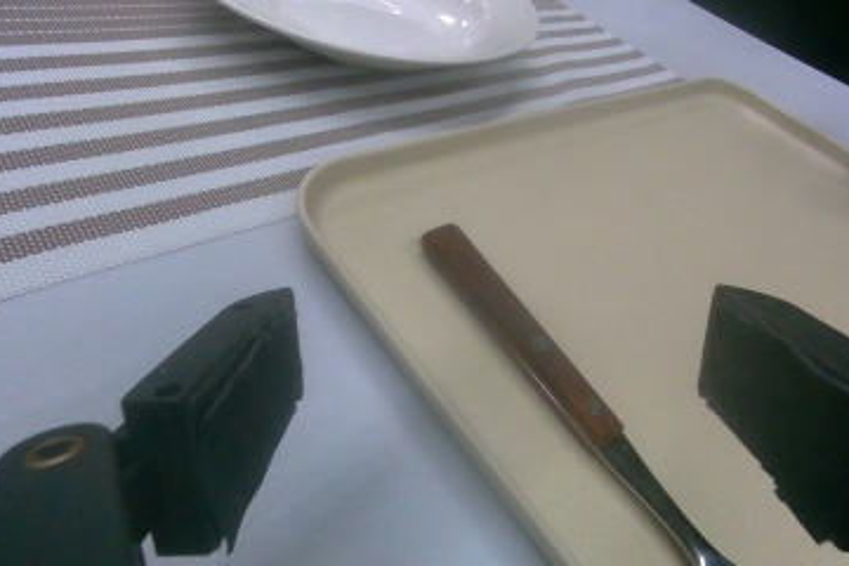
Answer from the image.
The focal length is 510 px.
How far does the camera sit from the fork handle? 184 mm
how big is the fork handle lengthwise 102 mm
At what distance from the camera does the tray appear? 274 mm
